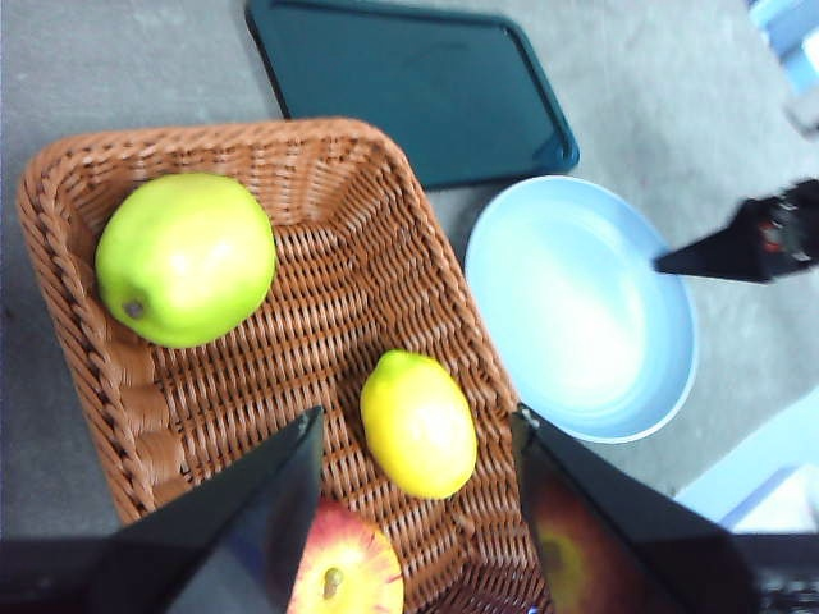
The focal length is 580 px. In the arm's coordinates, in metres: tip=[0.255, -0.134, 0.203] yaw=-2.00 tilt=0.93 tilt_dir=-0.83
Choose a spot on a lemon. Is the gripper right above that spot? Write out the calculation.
Lemon: at (419, 424)
Spot straight below the gripper: (235, 525)
Offset right in the image ≈ 0.066 m
Offset up in the image ≈ 0.041 m
Image right, in the arm's axes = (cos(yaw), sin(yaw)) = (cos(-2.00), sin(-2.00)) = (-0.416, -0.909)
Image up, in the arm's axes = (-sin(yaw), cos(yaw)) = (0.909, -0.416)
Move = offset right * image right + offset up * image up = 0.066 * (-0.416, -0.909) + 0.041 * (0.909, -0.416) = (0.010, -0.077) m
New position = tip + move = (0.255, -0.134) + (0.010, -0.077) = (0.265, -0.211) m
Length of the move = sqrt(0.010^2 + (-0.077)^2) = 0.078 m
Lined up (within 0.02 m)? 0.078 >= 0.02, so no
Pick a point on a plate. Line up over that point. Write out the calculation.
Plate: at (576, 307)
Spot straight below the gripper: (235, 525)
Offset right in the image ≈ 0.242 m
Offset up in the image ≈ 0.175 m
Image right, in the arm's axes = (cos(yaw), sin(yaw)) = (cos(-2.00), sin(-2.00)) = (-0.416, -0.909)
Image up, in the arm's axes = (-sin(yaw), cos(yaw)) = (0.909, -0.416)
Move = offset right * image right + offset up * image up = 0.242 * (-0.416, -0.909) + 0.175 * (0.909, -0.416) = (0.058, -0.293) m
New position = tip + move = (0.255, -0.134) + (0.058, -0.293) = (0.313, -0.427) m
Length of the move = sqrt(0.058^2 + (-0.293)^2) = 0.299 m
Lined up before the move (within 0.02 m)? 0.299 >= 0.02, so no
